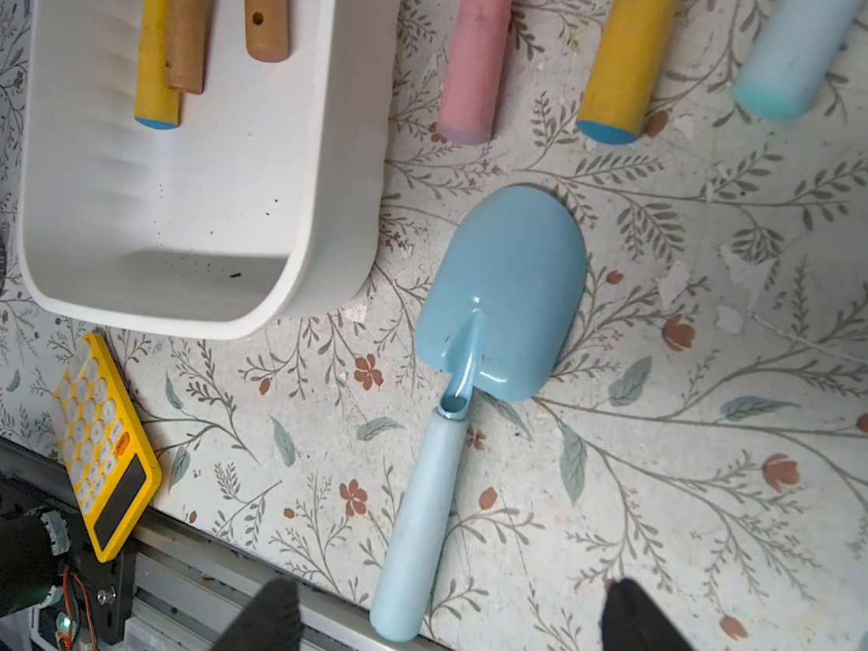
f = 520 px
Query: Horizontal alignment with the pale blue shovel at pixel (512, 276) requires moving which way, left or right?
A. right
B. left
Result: A
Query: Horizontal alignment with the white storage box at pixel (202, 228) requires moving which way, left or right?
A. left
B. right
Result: A
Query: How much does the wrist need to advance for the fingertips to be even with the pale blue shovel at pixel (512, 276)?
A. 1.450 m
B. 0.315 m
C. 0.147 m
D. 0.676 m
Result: C
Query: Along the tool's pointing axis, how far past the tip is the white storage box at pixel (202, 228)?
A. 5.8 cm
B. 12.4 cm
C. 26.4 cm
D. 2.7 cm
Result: C
